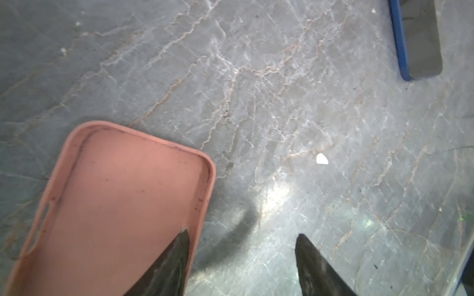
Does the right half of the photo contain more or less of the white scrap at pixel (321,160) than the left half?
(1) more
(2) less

(1) more

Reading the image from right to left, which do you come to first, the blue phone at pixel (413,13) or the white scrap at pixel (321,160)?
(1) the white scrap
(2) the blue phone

(2) the blue phone

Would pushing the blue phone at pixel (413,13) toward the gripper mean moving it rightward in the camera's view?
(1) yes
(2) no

(2) no

